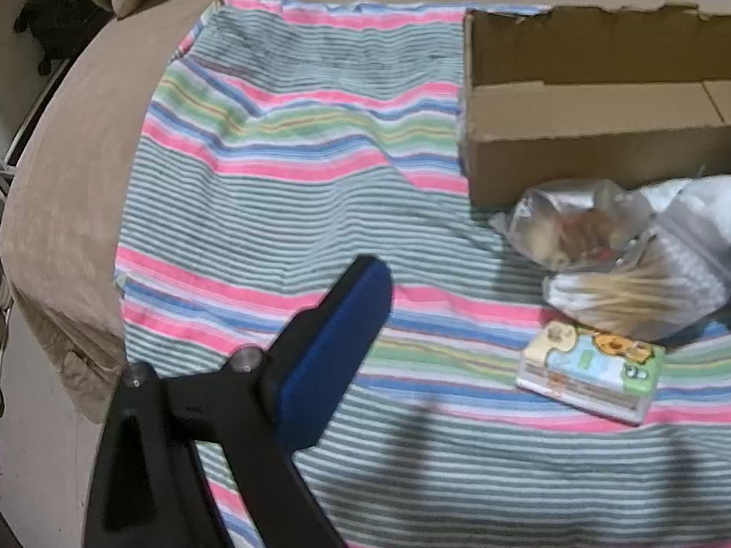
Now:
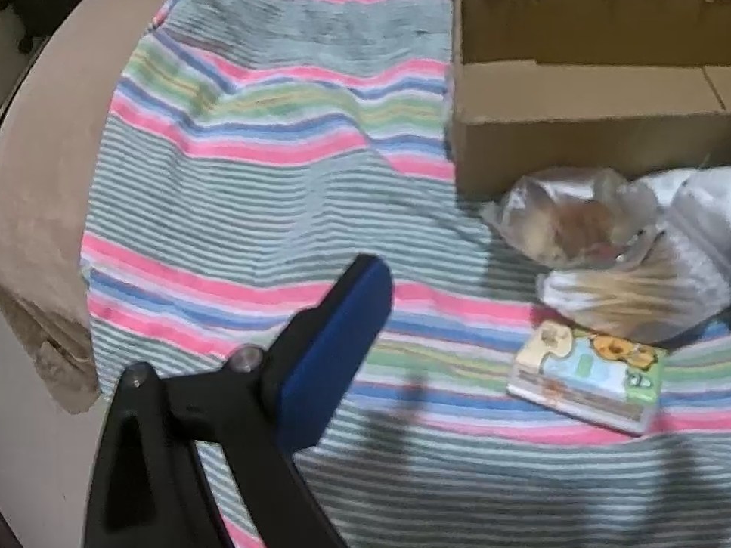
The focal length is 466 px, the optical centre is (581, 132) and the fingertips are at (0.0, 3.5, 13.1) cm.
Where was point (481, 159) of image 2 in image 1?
[490, 173]
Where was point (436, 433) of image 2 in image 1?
[449, 419]
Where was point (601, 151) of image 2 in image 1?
[601, 164]
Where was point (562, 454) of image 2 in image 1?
[565, 440]
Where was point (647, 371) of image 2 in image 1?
[644, 364]
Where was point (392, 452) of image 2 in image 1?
[407, 438]
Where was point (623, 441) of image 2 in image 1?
[622, 429]
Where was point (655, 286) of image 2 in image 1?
[650, 286]
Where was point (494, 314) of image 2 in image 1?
[505, 315]
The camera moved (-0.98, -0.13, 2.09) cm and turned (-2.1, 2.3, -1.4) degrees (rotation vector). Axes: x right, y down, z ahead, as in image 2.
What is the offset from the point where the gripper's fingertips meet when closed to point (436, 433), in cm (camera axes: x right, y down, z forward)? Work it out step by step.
Same point in image 1: (449, 419)
Lens distortion: too large to triangulate
Depth by eye ≈ 14.1 cm
Right of the camera ≈ -5.4 cm
Down from the camera ≈ 11.3 cm
Offset = (right, down, depth) - fingertips = (-5.4, 11.3, 14.1) - (0.0, 3.5, 13.1) = (-5.4, 7.8, 1.0) cm
Would the fingertips close on that exact spot? no
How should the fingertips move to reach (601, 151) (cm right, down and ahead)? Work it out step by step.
Same point in image 1: (601, 164)
Lens distortion: small
With the camera's turn undone = (601, 164) rotated by (2.1, -2.3, 1.4) degrees = (582, 147)
Shift in x = 582 - 601 = -19 px
Pixels from centre = 582 - 581 = 1 px
Depth = (focal length · move right - pixels from centre · move ahead) / shift = (466 · (-0.98) - 1 · 2.09) / (-19) = (-456.68 - 2.09) / (-19) = -458.77 / (-19) = 24.1 cm
Right of the camera = (x - centre x) · depth / focal length = (601 - 581) · 24.1 / 466 = 1.0 cm
Down from the camera = (y - centre y) · depth / focal length = (151 - 132) · 24.1 / 466 = 1.0 cm
Offset = (right, down, depth) - fingertips = (1.0, 1.0, 24.1) - (0.0, 3.5, 13.1) = (1.0, -2.5, 11.0) cm
Would the fingertips close on that exact spot? no
